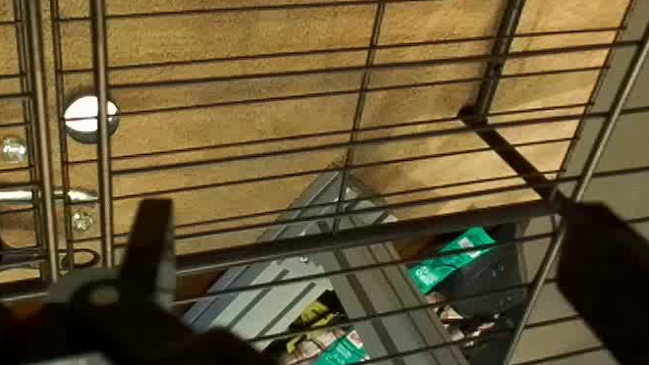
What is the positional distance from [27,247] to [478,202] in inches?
18.10

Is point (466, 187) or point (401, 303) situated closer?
point (401, 303)

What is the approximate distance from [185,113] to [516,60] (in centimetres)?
30.5

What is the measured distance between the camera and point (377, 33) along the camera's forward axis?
59.6 centimetres

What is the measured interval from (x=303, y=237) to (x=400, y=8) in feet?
0.677

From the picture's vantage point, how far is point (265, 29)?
1.822 ft

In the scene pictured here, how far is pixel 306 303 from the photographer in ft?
2.463

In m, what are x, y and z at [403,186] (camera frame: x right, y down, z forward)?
(0.075, 0.004, 0.728)

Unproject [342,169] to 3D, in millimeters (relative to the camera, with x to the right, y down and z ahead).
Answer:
(15, -12, 655)

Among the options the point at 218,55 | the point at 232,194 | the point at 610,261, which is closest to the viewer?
the point at 610,261

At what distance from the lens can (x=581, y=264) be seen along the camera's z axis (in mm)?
158

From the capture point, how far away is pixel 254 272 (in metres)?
0.692

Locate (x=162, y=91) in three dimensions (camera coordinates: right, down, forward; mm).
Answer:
(-127, -71, 553)

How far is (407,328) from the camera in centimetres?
57.2

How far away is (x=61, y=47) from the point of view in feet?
1.570

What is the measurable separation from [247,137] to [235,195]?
0.201ft

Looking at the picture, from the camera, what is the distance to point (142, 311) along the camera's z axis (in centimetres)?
10.9

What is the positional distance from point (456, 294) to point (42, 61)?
2.310ft

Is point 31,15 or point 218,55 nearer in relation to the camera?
point 31,15

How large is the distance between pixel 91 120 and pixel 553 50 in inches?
15.35

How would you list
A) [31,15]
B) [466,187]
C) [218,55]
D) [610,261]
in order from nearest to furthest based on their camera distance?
1. [610,261]
2. [31,15]
3. [218,55]
4. [466,187]

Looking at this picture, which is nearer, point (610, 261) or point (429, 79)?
point (610, 261)

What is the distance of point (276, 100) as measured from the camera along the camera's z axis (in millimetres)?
603
